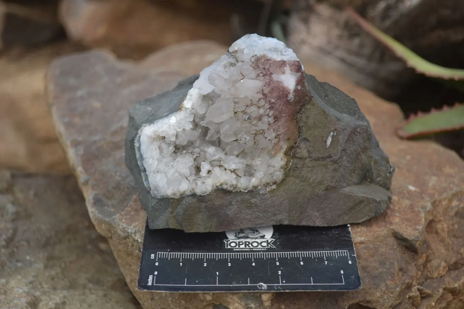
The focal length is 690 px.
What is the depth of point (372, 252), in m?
0.299
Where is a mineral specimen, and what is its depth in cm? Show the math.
Pixel: (255, 147)
Edge pixels: (127, 140), (385, 155)
Apparent size = √((385 - 127)² + (155 - 140)²) = 258 px
Actual size ≈ 10.7 cm
Distance from the camera = focal length × actual size / apparent size = 690 × 10.7 / 258 = 28.6 cm
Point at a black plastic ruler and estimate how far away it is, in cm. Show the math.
Pixel: (250, 260)
Edge pixels: (140, 264), (355, 258)
Apparent size = √((355 - 140)² + (264 - 258)²) = 215 px
Actual size ≈ 9.0 cm
Distance from the camera = focal length × actual size / apparent size = 690 × 9.0 / 215 = 28.9 cm
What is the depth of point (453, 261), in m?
0.312
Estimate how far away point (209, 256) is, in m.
0.289
